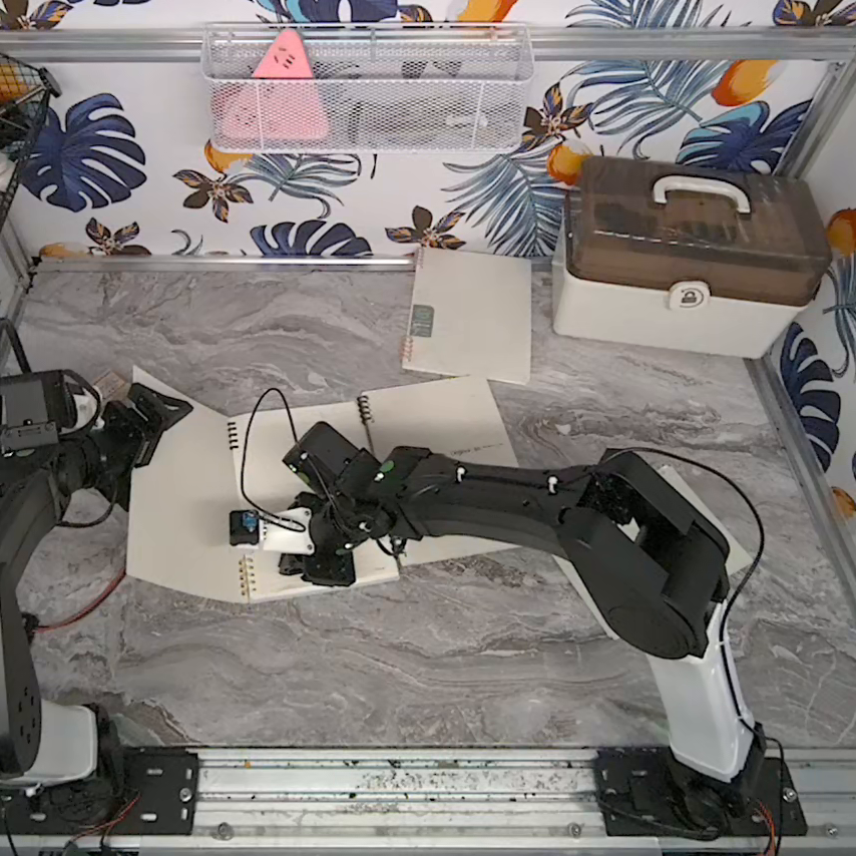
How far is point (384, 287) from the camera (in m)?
1.208
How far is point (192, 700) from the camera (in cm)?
82.1
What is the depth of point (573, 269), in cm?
103.8
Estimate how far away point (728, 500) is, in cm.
97.1
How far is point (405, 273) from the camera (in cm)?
123.4
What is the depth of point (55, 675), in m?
0.839
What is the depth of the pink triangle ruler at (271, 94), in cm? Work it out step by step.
Edge pixels: (271, 45), (271, 142)
Real span ~ 11.3 cm
Span in the image = 142 - 45 = 97 px
Focal length ~ 750 px
Distance from the camera = focal length * real span / span in the image = 750 * 11.3 / 97 = 87.4 cm
